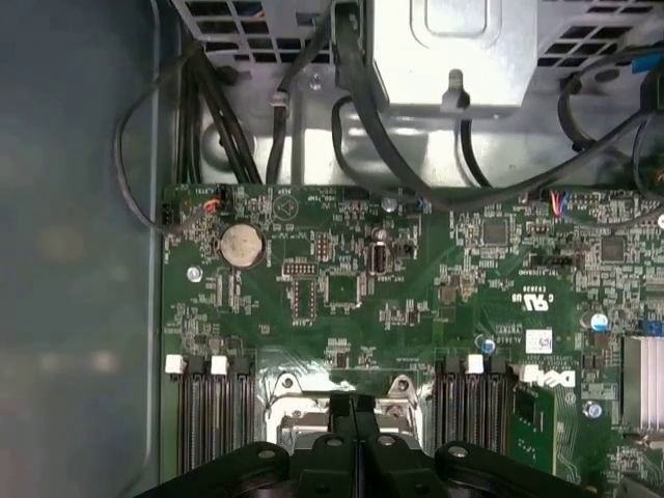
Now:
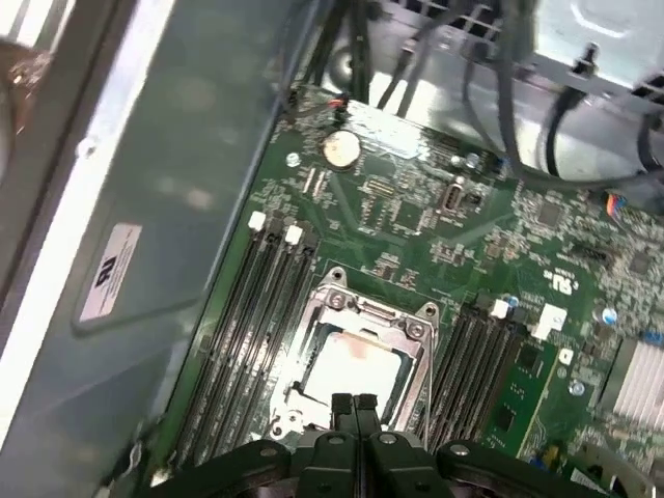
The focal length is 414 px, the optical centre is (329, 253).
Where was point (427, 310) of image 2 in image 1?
[400, 385]
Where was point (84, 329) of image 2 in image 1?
out of view
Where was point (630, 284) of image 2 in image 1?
[609, 275]
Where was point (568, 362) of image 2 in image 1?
[572, 384]
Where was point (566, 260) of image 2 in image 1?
[531, 275]
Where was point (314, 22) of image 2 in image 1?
[165, 111]
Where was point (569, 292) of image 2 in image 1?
[545, 307]
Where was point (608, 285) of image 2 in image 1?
[586, 285]
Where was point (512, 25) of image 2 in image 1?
[356, 73]
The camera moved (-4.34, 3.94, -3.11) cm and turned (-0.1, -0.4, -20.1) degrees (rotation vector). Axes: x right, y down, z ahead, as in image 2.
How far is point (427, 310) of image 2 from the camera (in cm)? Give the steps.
Same point in image 1: (400, 385)
Lens distortion: small
Without the rotation = (400, 385) rotated by (0.1, 0.4, 20.1) degrees = (353, 401)
Parallax in y = 401 - 310 = 91 px
Pixels from centre = 401 - 253 = 148 px
Depth = (focal length × move down - pixels from centre × move ahead) / parallax = (414 × 3.94 - 148 × (-3.11)) / 91 = (1631.16 - (-460.28)) / 91 = 2091.44 / 91 = 23.0 cm
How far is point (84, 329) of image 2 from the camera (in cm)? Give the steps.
Same point in image 1: out of view, so can't triangulate
Depth by eye ≈ 11.9 cm
